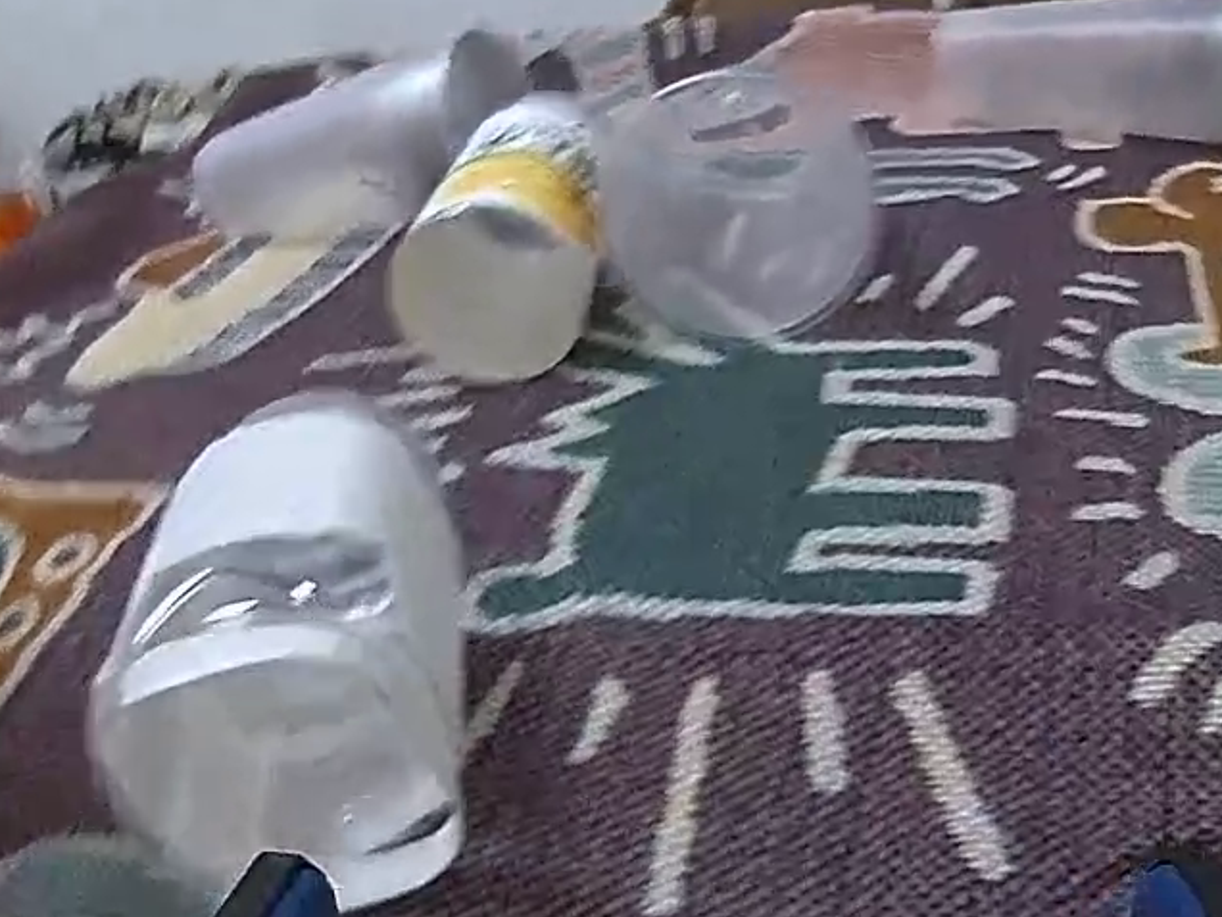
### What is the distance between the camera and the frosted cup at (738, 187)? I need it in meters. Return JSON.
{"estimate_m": 0.350}

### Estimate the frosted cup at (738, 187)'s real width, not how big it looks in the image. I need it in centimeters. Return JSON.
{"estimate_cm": 8.3}

